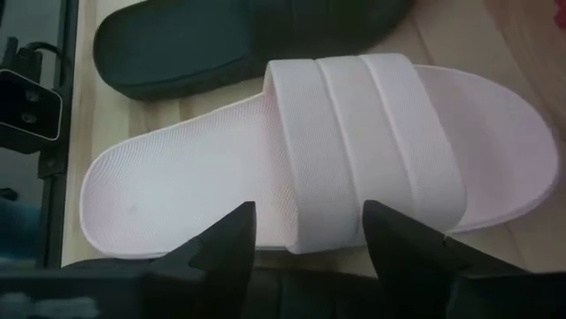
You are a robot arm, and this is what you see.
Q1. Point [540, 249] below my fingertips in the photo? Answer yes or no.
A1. yes

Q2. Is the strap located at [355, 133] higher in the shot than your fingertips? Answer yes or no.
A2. yes

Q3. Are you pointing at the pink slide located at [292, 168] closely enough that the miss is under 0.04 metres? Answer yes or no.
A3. yes

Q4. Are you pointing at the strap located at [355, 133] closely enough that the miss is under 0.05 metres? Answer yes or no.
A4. yes

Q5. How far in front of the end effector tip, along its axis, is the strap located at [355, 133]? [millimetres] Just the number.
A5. 18

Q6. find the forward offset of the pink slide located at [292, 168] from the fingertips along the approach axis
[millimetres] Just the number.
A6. 8

